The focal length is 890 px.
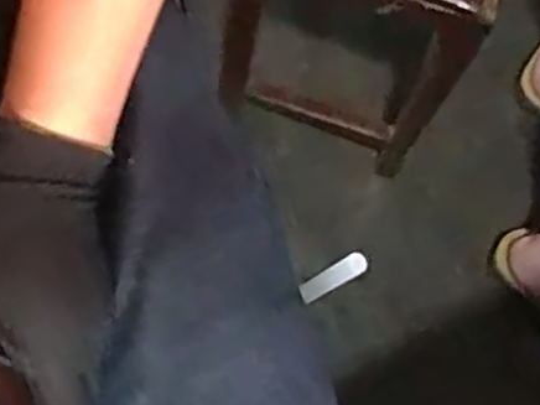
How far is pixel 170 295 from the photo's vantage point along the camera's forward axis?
1.318 feet

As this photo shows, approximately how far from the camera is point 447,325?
1.143 metres

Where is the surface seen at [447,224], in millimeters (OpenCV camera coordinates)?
(239, 30, 1193)

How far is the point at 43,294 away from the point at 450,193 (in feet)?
2.982

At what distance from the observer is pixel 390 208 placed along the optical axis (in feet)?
4.032

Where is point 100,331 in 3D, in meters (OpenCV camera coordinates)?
(-0.077, 0.059, 0.402)

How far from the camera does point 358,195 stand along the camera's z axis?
1.245 metres

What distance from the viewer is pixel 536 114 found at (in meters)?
1.206

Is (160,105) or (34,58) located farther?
(160,105)

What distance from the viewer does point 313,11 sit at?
114.2 centimetres

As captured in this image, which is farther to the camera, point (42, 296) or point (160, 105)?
point (160, 105)

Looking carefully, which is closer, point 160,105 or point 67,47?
point 67,47

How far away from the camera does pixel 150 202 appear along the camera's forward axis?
16.59 inches

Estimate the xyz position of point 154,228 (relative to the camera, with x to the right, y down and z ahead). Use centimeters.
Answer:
(-5.4, 1.2, 41.6)

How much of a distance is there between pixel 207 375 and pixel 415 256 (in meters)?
0.835

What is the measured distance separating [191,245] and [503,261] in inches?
31.09

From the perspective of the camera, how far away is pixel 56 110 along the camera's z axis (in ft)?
1.254

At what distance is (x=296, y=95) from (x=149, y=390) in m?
0.809

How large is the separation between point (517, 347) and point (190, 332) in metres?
0.784

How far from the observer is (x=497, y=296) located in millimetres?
1126

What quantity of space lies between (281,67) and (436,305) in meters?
0.370
